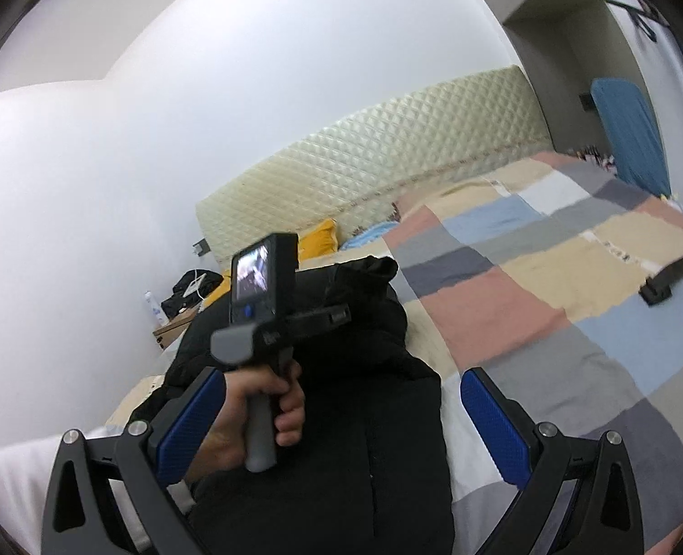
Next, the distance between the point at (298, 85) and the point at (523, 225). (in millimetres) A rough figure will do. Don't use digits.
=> One thousand one hundred nine millimetres
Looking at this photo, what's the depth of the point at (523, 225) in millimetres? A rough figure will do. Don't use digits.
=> Five hundred ninety-eight millimetres
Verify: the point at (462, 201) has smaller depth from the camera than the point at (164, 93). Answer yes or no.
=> Yes
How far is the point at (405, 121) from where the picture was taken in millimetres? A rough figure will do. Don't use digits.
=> Nine hundred eighty-six millimetres
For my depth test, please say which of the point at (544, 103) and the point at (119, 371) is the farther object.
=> The point at (119, 371)
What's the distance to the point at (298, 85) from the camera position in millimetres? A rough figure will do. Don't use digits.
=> One thousand sixty-two millimetres
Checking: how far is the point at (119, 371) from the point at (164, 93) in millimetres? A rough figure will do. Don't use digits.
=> One thousand five hundred ninety-one millimetres
